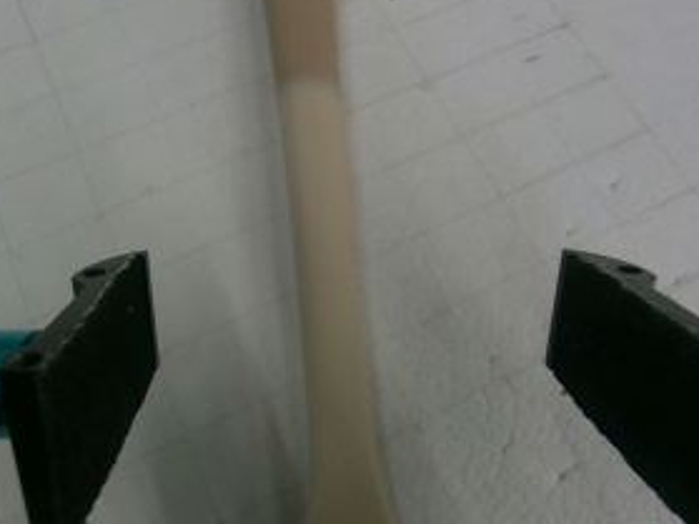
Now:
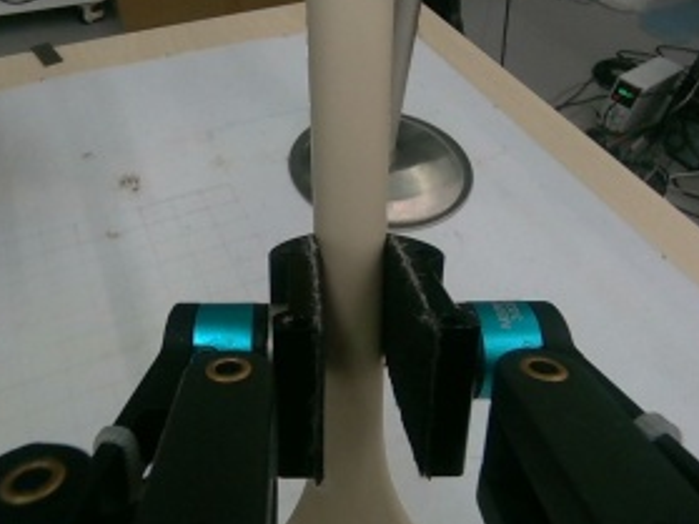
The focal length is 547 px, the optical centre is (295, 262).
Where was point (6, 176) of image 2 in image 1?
out of view
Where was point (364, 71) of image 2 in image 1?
moved
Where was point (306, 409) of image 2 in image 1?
on the gripper
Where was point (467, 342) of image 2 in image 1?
on the gripper
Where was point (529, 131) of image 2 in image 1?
out of view
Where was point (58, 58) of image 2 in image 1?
out of view
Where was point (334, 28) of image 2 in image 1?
moved
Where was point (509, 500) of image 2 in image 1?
on the gripper
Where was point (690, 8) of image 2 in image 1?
out of view
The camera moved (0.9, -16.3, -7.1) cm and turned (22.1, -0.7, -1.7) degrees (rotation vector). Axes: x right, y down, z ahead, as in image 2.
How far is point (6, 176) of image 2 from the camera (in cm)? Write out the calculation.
Same point in image 1: out of view, so can't triangulate
Depth ≈ 42.8 cm
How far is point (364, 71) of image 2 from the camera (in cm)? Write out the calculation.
Same point in image 1: it moved, so can't triangulate
Depth ≈ 8.8 cm
